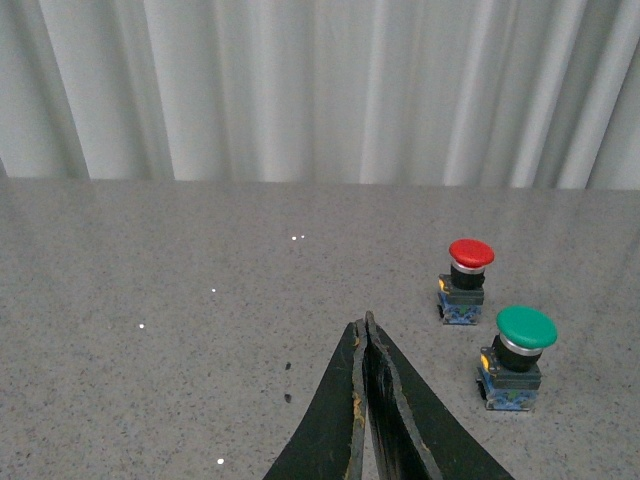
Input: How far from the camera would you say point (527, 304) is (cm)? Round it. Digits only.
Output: 40
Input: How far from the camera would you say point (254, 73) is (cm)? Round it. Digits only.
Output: 59
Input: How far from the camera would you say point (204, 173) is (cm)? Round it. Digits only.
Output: 68
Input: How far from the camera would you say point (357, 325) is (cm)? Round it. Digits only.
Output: 9
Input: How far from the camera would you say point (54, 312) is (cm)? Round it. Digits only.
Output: 39
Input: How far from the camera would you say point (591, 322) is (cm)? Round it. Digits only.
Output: 38
